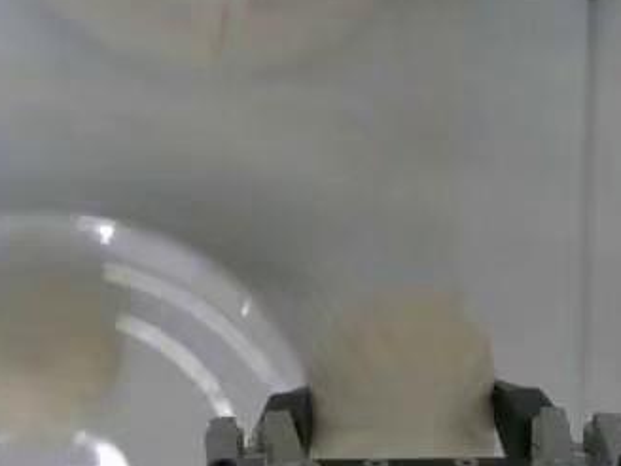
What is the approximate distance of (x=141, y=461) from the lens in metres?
0.36

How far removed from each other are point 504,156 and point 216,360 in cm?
24.8

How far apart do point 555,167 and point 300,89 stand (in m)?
0.20

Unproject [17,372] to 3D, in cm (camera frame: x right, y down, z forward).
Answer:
(-15.8, 7.6, 35.5)

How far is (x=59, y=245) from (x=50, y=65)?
0.11 meters

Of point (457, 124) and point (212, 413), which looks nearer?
point (212, 413)

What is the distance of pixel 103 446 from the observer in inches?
14.18

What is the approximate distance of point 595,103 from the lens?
0.46 m

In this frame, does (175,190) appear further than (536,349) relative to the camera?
No

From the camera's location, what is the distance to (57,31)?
39.4 cm

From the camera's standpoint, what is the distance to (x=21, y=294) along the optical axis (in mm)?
355

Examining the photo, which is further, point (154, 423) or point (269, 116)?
point (269, 116)

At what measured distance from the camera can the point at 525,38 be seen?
1.521 ft

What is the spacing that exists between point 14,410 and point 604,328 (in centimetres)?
38.7

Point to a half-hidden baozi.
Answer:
(402, 362)

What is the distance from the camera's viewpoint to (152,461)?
14.34 inches

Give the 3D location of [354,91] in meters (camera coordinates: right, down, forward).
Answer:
(0.032, -0.096, 0.429)

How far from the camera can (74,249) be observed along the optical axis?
35.7cm
